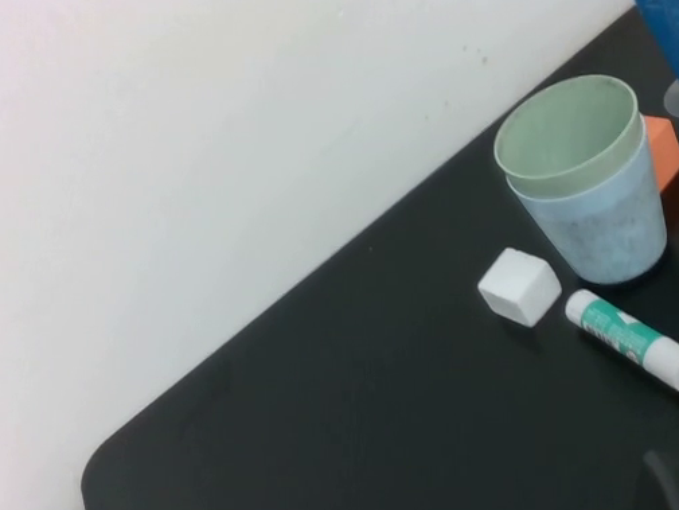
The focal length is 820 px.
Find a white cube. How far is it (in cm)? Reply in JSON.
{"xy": [521, 287], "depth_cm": 49.5}
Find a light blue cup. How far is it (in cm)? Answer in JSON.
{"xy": [604, 226], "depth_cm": 45.2}
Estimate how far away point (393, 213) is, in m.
0.661
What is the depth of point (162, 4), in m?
0.514
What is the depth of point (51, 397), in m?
0.610
